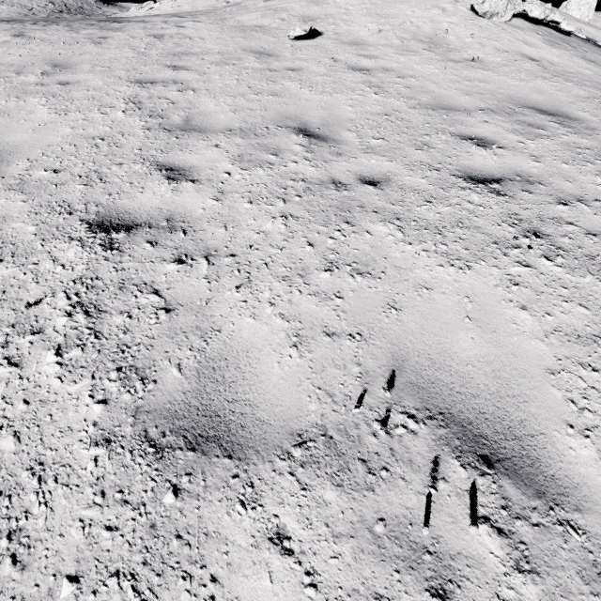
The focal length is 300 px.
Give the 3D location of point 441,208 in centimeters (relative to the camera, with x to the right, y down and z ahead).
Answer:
(152, -98, 323)

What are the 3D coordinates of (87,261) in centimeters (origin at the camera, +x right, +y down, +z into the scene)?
(-184, -34, 260)

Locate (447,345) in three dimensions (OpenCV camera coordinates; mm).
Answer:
(1089, 331, 2227)

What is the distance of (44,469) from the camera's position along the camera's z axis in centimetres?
167

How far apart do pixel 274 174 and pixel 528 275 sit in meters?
2.80

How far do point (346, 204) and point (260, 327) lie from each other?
176 cm

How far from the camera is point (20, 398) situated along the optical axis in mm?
1895

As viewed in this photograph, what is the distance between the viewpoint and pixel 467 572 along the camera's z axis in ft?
4.84

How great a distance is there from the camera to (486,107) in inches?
198

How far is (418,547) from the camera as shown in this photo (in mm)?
1527

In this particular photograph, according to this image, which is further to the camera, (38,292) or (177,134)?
(177,134)

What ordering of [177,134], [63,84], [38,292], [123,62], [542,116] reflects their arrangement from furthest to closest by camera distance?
[123,62], [63,84], [542,116], [177,134], [38,292]

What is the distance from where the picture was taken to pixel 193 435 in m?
1.80

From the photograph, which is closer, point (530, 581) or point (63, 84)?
point (530, 581)

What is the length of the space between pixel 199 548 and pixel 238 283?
1717mm

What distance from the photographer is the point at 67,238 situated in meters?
2.77

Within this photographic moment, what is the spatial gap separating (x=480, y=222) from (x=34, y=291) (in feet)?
13.5

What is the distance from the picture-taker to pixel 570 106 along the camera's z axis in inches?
203

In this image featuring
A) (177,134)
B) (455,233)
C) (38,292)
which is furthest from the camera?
(177,134)

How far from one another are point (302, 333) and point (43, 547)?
1.78m

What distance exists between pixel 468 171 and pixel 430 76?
141 inches

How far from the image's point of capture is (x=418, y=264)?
8.89ft
